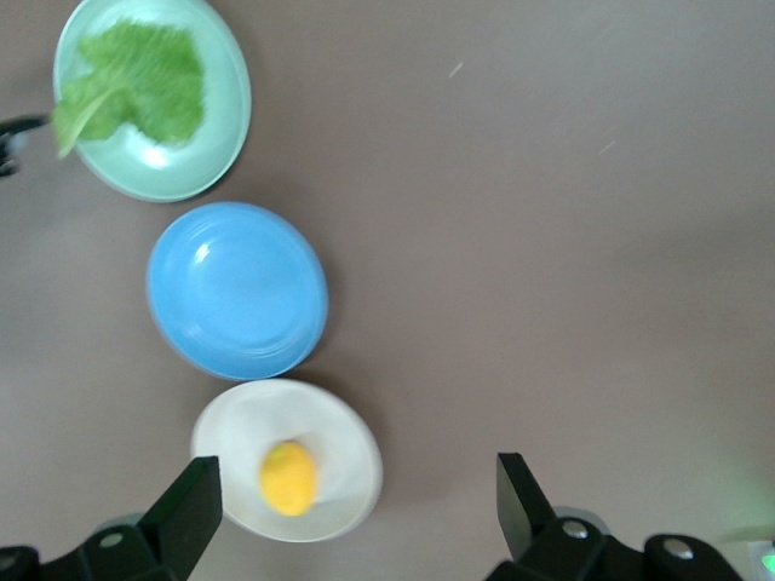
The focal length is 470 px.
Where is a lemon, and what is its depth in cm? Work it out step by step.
Location: (286, 472)
Opposite edges: (287, 442), (287, 515)
Apparent span = 515 − 442 = 73 px
Physical span ≈ 7.8 cm
Depth = focal length × physical span ÷ apparent span = 470 × 7.8 ÷ 73 = 50.2 cm
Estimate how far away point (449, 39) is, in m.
0.426
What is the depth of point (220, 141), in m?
0.467
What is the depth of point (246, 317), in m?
0.522
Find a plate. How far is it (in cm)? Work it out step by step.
Location: (235, 281)
Opposite edges: (147, 291), (326, 291)
Apparent span = 326 − 147 = 179 px
Physical span ≈ 19.2 cm
Depth = focal length × physical span ÷ apparent span = 470 × 19.2 ÷ 179 = 50.4 cm
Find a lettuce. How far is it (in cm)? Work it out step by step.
Location: (143, 84)
Opposite edges: (62, 91), (203, 75)
Apparent span = √((203 − 62)² + (91 − 75)²) = 142 px
Physical span ≈ 12.4 cm
Depth = focal length × physical span ÷ apparent span = 470 × 12.4 ÷ 142 = 41.0 cm
